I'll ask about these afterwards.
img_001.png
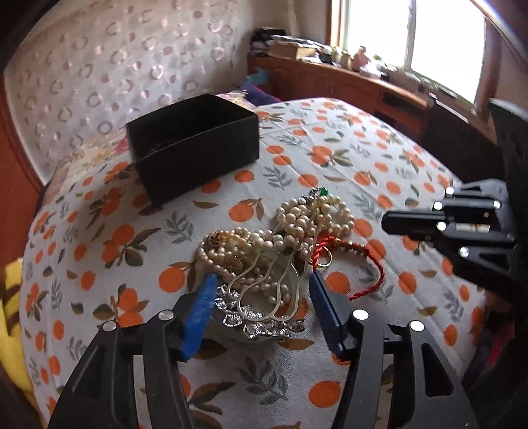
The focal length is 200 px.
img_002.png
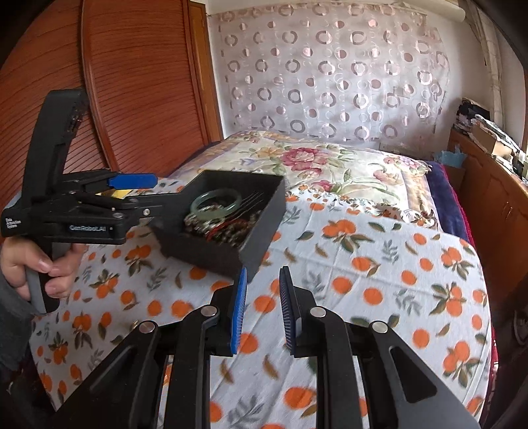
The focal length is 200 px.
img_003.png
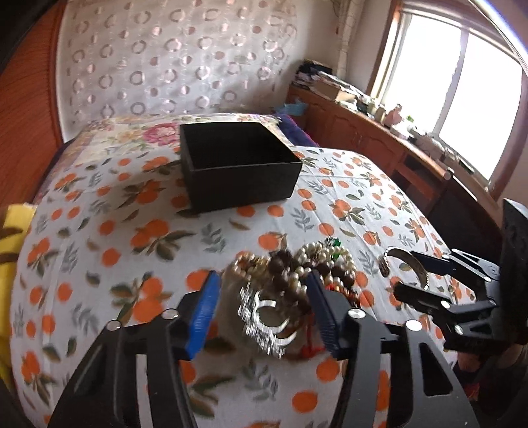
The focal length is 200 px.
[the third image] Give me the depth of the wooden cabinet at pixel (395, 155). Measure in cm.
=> 108.9
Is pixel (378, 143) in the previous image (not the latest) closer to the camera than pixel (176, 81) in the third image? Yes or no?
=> no
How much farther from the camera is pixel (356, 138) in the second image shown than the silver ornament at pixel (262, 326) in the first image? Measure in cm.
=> 161.6
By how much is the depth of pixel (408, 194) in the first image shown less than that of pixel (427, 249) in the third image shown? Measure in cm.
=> 6.3
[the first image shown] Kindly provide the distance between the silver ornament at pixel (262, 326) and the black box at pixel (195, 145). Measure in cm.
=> 15.3
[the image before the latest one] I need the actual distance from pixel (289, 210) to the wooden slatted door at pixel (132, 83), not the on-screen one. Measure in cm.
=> 102.2
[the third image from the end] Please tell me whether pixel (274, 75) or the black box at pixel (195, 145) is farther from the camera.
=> pixel (274, 75)
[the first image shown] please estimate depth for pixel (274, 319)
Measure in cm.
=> 11.8
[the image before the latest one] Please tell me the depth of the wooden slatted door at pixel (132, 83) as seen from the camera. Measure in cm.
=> 65.9
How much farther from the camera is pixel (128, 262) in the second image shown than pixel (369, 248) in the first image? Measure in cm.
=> 8.5
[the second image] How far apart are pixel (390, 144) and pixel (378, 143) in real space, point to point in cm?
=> 12.5
